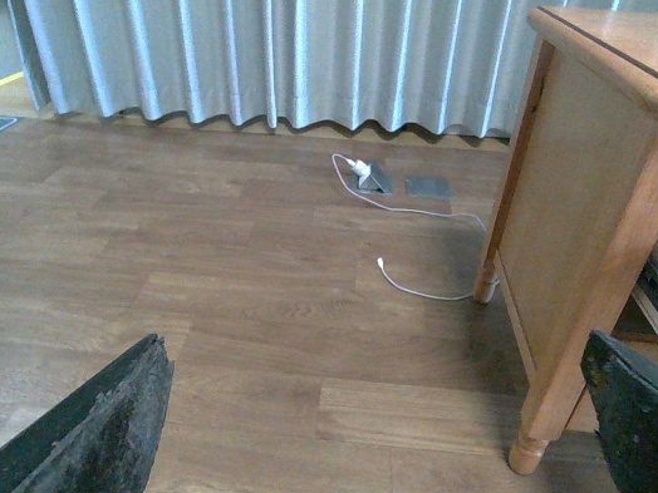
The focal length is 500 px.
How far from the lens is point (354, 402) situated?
77.5 cm

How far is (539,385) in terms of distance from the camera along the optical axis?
0.59 metres

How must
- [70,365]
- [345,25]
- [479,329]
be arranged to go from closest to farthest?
[70,365]
[479,329]
[345,25]

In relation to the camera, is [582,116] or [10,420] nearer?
[582,116]

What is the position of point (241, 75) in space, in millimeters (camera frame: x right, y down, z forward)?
(-285, -555, 1632)

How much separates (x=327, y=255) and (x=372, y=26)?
0.82 metres

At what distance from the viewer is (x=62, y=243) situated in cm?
110.2

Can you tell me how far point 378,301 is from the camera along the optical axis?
99.1 centimetres

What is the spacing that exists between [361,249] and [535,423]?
0.60m

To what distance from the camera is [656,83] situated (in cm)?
38.0

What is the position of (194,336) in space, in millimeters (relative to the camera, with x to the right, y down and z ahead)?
(-240, 161, 883)

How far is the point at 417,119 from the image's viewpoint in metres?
1.74

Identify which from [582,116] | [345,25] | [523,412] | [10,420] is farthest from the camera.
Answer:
[345,25]

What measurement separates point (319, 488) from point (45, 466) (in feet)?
2.15

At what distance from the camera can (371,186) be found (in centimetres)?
141.1

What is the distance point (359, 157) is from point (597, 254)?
3.814 ft

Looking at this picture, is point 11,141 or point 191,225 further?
point 11,141

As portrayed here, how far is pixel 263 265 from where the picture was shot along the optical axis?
1.07 meters

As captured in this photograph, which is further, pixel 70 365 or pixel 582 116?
pixel 70 365

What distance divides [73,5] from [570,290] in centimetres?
158.0

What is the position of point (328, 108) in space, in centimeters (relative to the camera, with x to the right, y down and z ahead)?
(-0.3, -46.8, 170.8)

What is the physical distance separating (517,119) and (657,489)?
2.554 ft

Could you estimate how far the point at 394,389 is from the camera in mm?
801
